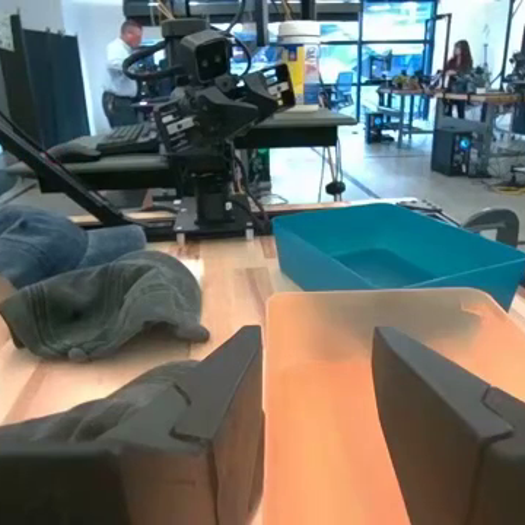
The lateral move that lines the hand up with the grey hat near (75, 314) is 21 cm left.
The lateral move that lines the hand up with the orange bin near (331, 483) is 2 cm right.
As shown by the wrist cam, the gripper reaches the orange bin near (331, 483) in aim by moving down.
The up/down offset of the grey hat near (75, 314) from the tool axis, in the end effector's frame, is 15 cm down.
